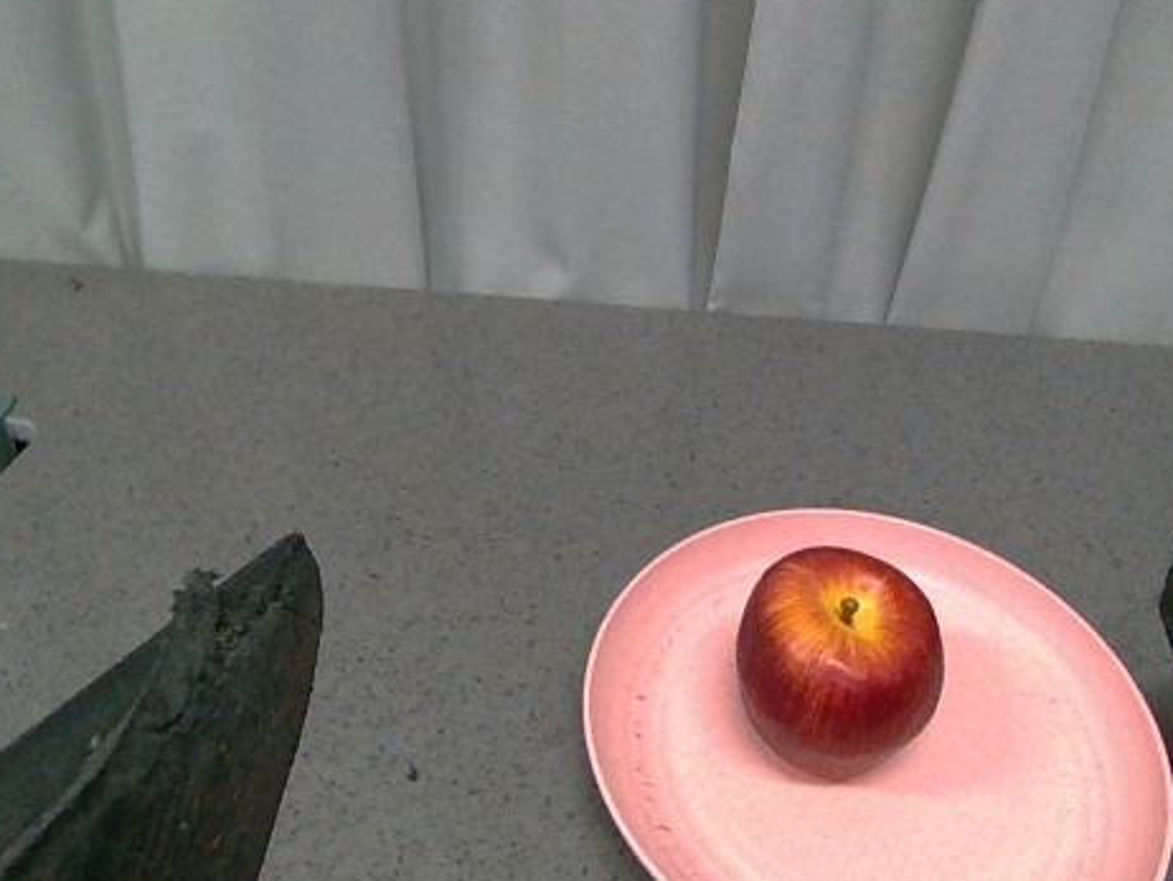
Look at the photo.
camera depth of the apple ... 36 cm
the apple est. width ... 8 cm
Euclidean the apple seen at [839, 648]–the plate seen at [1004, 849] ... 10 cm
